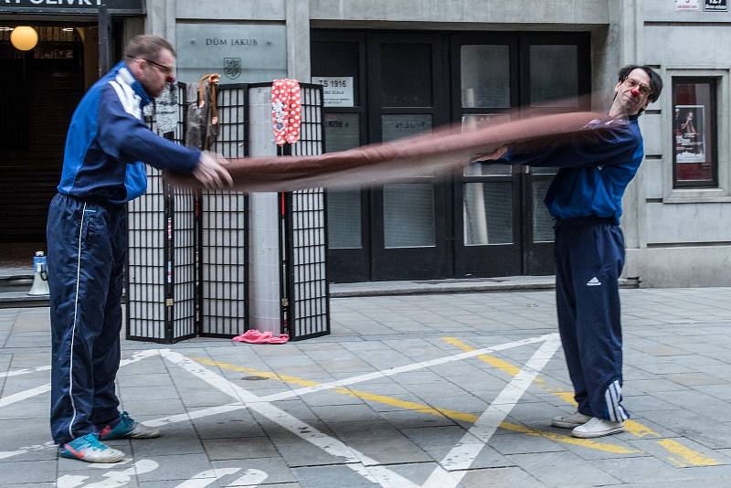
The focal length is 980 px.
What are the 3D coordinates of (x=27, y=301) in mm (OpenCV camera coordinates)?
(-3795, 642, 10992)

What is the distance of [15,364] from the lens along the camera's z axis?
765 centimetres

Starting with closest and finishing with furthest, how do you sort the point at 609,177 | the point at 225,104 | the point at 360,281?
the point at 609,177, the point at 225,104, the point at 360,281

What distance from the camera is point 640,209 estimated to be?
12867mm

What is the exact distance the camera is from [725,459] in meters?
5.00

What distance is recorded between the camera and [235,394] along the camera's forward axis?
21.4 feet

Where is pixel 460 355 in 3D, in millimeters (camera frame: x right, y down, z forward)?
(769, 910, 7953)

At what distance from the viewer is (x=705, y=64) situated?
1310cm

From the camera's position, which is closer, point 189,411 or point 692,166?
point 189,411

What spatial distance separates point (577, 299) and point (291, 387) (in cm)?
224

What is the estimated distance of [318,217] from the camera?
9086 millimetres

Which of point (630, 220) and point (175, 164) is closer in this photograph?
point (175, 164)

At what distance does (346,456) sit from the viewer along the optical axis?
5055 mm

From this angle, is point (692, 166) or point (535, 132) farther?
point (692, 166)

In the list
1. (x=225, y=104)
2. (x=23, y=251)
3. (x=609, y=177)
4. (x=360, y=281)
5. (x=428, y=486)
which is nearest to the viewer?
(x=428, y=486)

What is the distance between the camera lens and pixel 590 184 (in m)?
5.38

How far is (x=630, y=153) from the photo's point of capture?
537cm

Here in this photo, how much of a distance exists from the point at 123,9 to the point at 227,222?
12.5 ft

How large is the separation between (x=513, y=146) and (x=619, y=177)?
2.03 ft

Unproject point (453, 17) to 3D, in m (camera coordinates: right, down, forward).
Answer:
(1.12, -2.87, 12.40)

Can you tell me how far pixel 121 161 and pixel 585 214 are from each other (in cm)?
251

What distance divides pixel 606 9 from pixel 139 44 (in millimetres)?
9152

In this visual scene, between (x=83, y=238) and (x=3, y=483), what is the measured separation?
1257 millimetres
